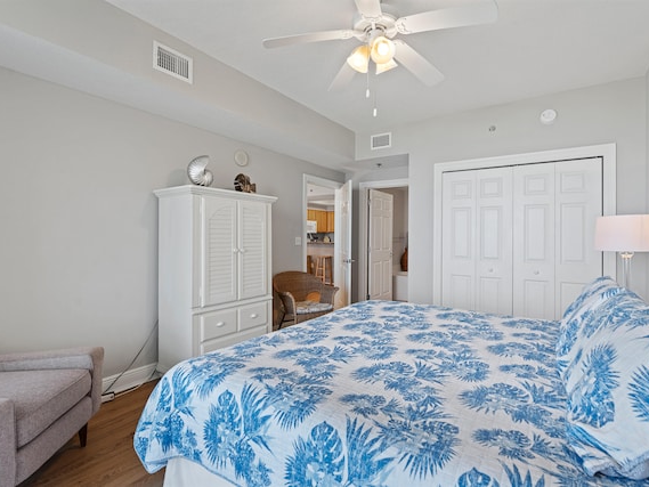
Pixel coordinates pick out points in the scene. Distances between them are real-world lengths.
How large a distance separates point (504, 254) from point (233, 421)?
336 cm

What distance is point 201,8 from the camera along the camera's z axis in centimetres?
227

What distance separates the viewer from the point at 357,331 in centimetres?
202

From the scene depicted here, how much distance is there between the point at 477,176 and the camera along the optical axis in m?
3.85

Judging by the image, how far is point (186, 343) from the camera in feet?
9.44

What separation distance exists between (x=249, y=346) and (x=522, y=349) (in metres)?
1.33

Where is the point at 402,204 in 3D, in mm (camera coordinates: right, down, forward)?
(1699, -846, 7595)

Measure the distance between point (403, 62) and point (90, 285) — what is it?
2.80 m

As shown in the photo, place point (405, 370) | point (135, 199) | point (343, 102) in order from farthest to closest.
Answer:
1. point (343, 102)
2. point (135, 199)
3. point (405, 370)

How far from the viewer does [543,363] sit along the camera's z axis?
1479 millimetres

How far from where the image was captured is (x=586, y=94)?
327 centimetres

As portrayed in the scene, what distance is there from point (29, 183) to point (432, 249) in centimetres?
373

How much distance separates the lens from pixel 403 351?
165 centimetres

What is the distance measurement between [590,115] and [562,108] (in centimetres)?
24

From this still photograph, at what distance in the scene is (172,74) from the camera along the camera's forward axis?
8.59 ft

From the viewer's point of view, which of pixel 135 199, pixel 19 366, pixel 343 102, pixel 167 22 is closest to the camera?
pixel 19 366

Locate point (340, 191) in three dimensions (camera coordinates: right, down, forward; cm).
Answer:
(24, -78, 522)

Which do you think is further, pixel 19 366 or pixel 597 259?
pixel 597 259

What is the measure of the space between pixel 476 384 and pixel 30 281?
9.20 feet

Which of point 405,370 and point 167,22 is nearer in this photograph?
point 405,370

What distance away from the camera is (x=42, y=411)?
1671 millimetres

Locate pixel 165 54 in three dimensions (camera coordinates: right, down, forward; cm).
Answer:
(-114, -137, 256)

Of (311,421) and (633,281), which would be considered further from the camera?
(633,281)
